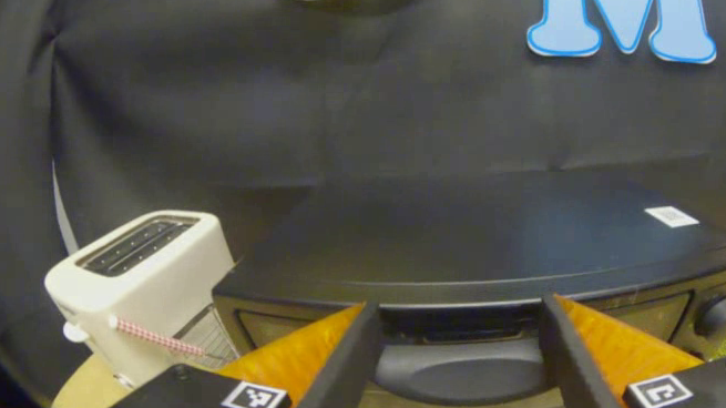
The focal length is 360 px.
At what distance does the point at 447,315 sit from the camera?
15.9cm

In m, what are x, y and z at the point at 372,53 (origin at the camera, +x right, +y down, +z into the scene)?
(0.006, -0.224, 0.432)

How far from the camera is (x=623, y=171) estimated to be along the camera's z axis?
41.9 cm

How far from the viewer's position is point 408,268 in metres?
0.199

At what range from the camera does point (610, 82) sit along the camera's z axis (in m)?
0.383

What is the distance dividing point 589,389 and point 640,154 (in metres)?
0.503

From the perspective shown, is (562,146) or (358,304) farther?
(562,146)

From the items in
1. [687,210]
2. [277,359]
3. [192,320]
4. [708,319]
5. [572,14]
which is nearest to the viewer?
[277,359]

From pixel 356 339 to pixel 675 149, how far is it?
56.7cm

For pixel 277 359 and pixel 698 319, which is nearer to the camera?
pixel 277 359

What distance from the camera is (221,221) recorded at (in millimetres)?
575

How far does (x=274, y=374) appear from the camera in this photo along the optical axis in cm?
10.0

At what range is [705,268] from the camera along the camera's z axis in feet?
0.412

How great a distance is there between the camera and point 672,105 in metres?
0.366

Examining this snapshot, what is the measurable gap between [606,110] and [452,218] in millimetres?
342

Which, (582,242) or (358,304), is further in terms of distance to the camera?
(582,242)

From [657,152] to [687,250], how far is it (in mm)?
373

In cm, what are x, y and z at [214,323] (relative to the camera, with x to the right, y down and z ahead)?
(-16.3, 14.5, 33.3)

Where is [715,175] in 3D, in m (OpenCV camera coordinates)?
(0.588, -0.025, 0.377)

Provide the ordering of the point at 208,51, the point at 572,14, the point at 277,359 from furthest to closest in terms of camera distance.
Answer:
the point at 208,51 > the point at 572,14 > the point at 277,359

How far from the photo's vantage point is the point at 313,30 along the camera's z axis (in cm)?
42.9

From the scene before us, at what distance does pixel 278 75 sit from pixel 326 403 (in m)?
0.470

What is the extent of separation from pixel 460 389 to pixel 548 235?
0.442ft
